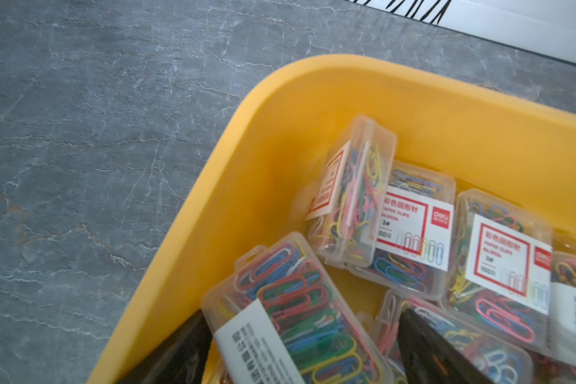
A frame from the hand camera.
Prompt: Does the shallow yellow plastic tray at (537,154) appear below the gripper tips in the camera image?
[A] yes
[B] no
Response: [B] no

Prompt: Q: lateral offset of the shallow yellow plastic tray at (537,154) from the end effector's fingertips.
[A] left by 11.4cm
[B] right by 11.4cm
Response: [B] right by 11.4cm

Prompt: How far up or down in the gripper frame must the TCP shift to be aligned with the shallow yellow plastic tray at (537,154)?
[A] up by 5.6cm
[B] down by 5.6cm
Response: [A] up by 5.6cm

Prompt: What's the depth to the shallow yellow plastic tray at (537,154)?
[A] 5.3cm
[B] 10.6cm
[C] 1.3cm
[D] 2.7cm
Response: [B] 10.6cm

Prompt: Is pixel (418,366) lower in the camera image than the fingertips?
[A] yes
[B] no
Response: [A] yes

